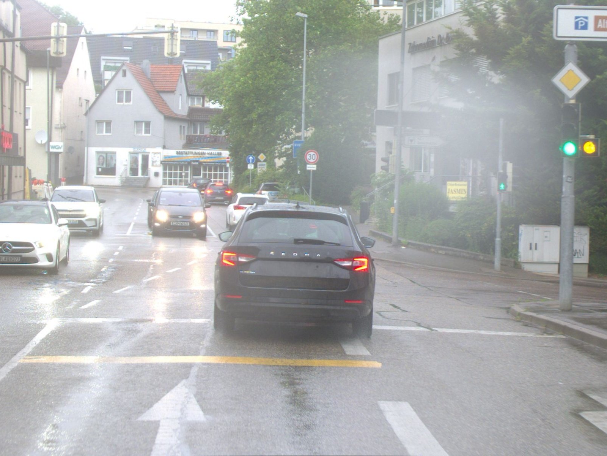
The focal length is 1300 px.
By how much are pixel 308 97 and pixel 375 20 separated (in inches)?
299

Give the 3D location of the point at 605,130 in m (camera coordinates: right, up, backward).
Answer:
(8.75, 2.81, -37.71)

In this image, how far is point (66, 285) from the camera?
22.1 metres

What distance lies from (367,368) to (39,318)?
19.0ft

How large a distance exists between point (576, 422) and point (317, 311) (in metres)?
4.24

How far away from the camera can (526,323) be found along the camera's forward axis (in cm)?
1860

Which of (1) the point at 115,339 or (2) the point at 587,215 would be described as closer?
(1) the point at 115,339

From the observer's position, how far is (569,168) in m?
38.1

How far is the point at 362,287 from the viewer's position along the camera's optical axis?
1334 centimetres

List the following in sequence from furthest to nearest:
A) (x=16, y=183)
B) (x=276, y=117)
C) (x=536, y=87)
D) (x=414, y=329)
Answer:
(x=276, y=117) > (x=16, y=183) > (x=536, y=87) > (x=414, y=329)

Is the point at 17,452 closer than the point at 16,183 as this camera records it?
Yes

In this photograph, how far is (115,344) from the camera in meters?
13.6

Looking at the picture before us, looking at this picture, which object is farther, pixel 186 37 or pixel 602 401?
pixel 186 37

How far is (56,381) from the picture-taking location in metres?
10.6

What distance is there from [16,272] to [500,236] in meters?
20.6

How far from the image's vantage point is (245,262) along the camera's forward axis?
13450 mm

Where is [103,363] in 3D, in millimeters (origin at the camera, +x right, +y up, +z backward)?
(-1838, -1229, -11927)

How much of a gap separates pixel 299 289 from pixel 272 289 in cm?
28

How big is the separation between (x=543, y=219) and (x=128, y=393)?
30090 mm

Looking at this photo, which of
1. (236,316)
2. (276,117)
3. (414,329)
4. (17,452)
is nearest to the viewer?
(17,452)

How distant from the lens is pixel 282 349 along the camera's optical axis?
13.2m

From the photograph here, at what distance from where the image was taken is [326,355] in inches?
513

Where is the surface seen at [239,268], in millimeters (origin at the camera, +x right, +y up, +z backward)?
(-666, -419, -13434)
